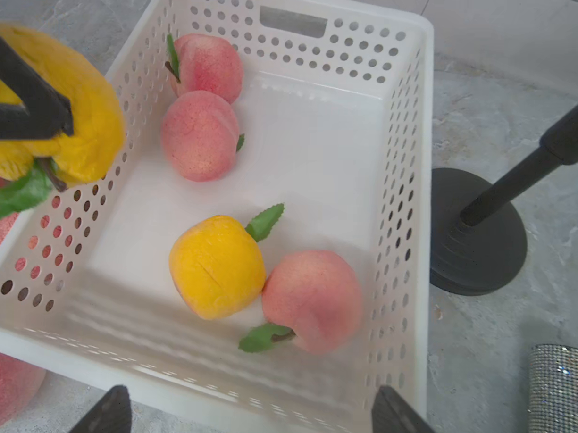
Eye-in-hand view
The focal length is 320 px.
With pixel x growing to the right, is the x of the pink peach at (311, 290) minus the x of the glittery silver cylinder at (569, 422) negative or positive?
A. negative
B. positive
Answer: A
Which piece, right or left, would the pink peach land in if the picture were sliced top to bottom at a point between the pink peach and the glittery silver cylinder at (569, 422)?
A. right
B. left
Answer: B
